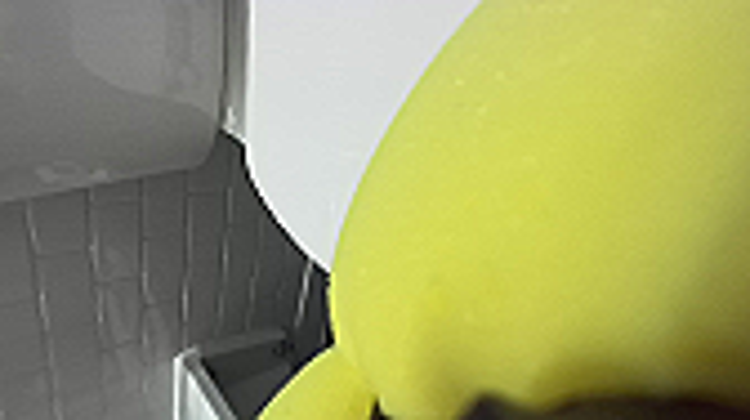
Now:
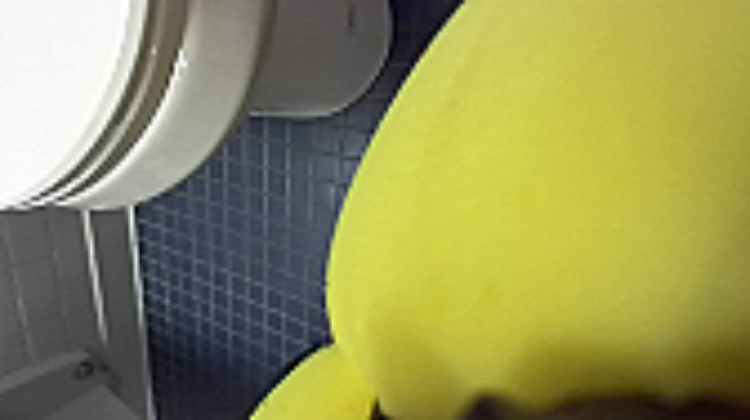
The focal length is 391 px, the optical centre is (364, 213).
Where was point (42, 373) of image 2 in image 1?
[253, 342]
